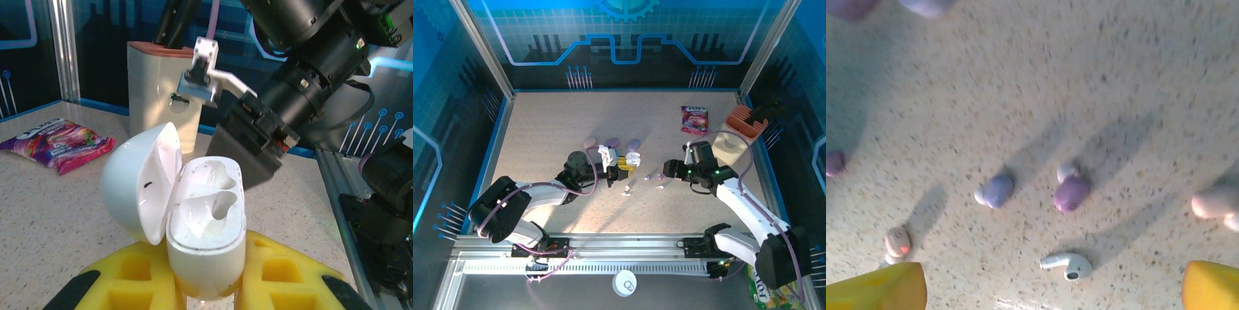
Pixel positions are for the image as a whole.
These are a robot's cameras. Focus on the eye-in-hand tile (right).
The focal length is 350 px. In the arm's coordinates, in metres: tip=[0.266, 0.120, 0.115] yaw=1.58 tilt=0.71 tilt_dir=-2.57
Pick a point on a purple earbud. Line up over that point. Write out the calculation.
Purple earbud: pixel (1072, 193)
Where the gripper would land: (1133, 235)
Offset right in the image ≈ -0.030 m
Offset up in the image ≈ 0.023 m
Image right, in the arm's axes = (cos(yaw), sin(yaw)) = (cos(1.58), sin(1.58)) = (-0.009, 1.000)
Image up, in the arm's axes = (-sin(yaw), cos(yaw)) = (-1.000, -0.009)
Move = offset right · image right + offset up · image up = -0.030 · (-0.009, 1.000) + 0.023 · (-1.000, -0.009) = (-0.023, -0.030) m
New position = tip + move = (0.266, 0.120) + (-0.023, -0.030) = (0.243, 0.090) m
Length of the move = √((-0.023)² + (-0.030)²) = 0.038 m
Lined up already (within 0.02 m)? 0.038 ≥ 0.02, so no
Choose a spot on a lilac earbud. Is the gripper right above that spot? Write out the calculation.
Lilac earbud: pixel (998, 191)
Where the gripper would land: (1133, 235)
Offset right in the image ≈ -0.078 m
Offset up in the image ≈ 0.025 m
Image right, in the arm's axes = (cos(yaw), sin(yaw)) = (cos(1.58), sin(1.58)) = (-0.009, 1.000)
Image up, in the arm's axes = (-sin(yaw), cos(yaw)) = (-1.000, -0.009)
Move = offset right · image right + offset up · image up = -0.078 · (-0.009, 1.000) + 0.025 · (-1.000, -0.009) = (-0.024, -0.078) m
New position = tip + move = (0.266, 0.120) + (-0.024, -0.078) = (0.242, 0.042) m
Length of the move = √((-0.024)² + (-0.078)²) = 0.082 m
Lined up (within 0.02 m)? 0.082 ≥ 0.02, so no
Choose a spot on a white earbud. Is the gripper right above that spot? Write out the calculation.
White earbud: pixel (1067, 266)
Where the gripper would land: (1133, 235)
Offset right in the image ≈ -0.034 m
Offset up in the image ≈ -0.017 m
Image right, in the arm's axes = (cos(yaw), sin(yaw)) = (cos(1.58), sin(1.58)) = (-0.009, 1.000)
Image up, in the arm's axes = (-sin(yaw), cos(yaw)) = (-1.000, -0.009)
Move = offset right · image right + offset up · image up = -0.034 · (-0.009, 1.000) + (-0.017) · (-1.000, -0.009) = (0.017, -0.034) m
New position = tip + move = (0.266, 0.120) + (0.017, -0.034) = (0.283, 0.086) m
Length of the move = √(0.017² + (-0.034)²) = 0.038 m
Lined up (within 0.02 m)? 0.038 ≥ 0.02, so no
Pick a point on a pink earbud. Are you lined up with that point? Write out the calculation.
Pink earbud: pixel (1217, 201)
Where the gripper would land: (1133, 235)
Offset right in the image ≈ 0.042 m
Offset up in the image ≈ 0.018 m
Image right, in the arm's axes = (cos(yaw), sin(yaw)) = (cos(1.58), sin(1.58)) = (-0.009, 1.000)
Image up, in the arm's axes = (-sin(yaw), cos(yaw)) = (-1.000, -0.009)
Move = offset right · image right + offset up · image up = 0.042 · (-0.009, 1.000) + 0.018 · (-1.000, -0.009) = (-0.018, 0.042) m
New position = tip + move = (0.266, 0.120) + (-0.018, 0.042) = (0.248, 0.162) m
Length of the move = √((-0.018)² + 0.042²) = 0.046 m
Lined up (within 0.02 m)? 0.046 ≥ 0.02, so no
